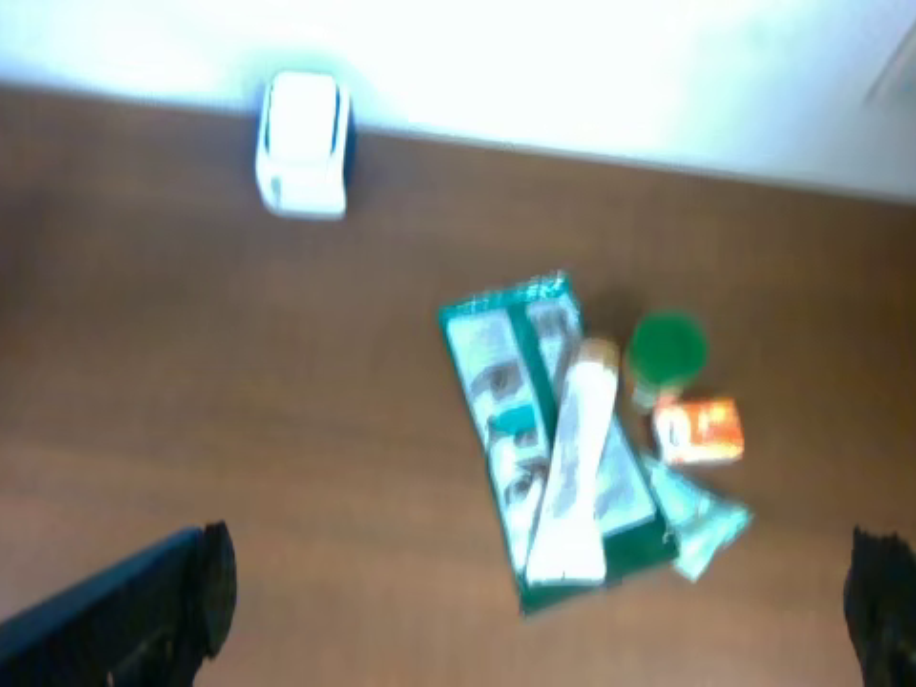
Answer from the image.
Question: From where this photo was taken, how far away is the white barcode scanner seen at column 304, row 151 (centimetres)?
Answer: Looking through the camera, the white barcode scanner seen at column 304, row 151 is about 64.2cm away.

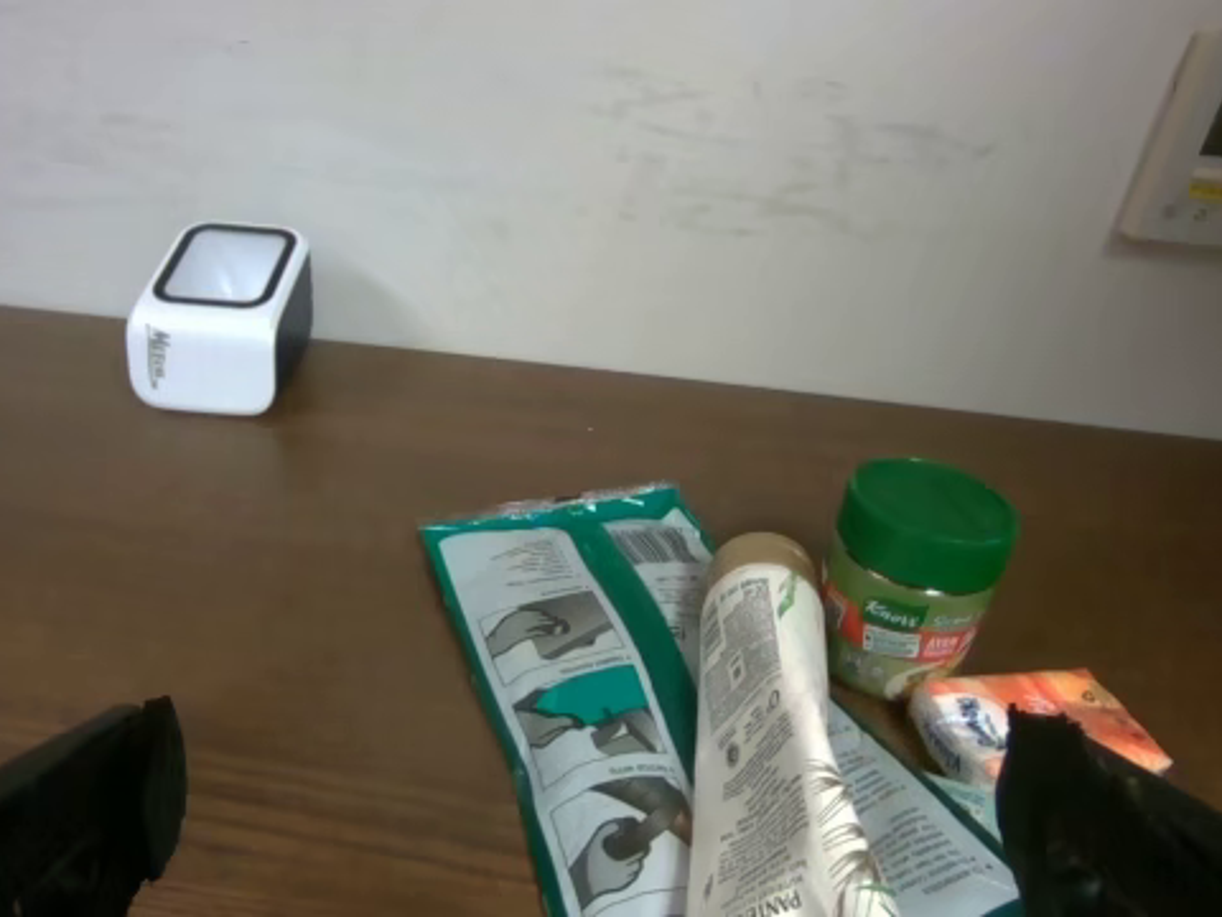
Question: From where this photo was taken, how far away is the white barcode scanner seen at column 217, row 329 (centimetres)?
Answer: Looking through the camera, the white barcode scanner seen at column 217, row 329 is about 49.1cm away.

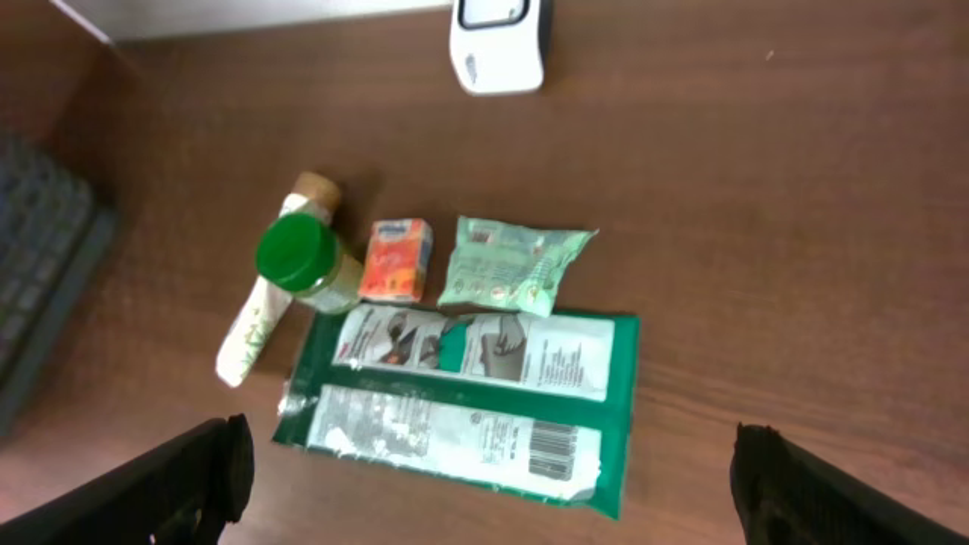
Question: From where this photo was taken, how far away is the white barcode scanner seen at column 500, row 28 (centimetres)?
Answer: Looking through the camera, the white barcode scanner seen at column 500, row 28 is about 45.9cm away.

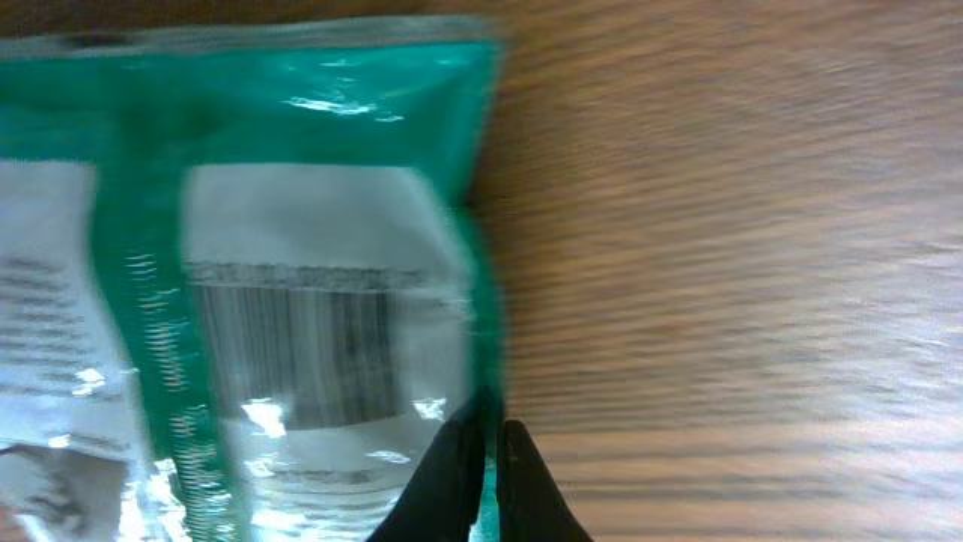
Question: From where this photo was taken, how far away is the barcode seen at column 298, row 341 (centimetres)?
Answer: Looking through the camera, the barcode seen at column 298, row 341 is about 9.0cm away.

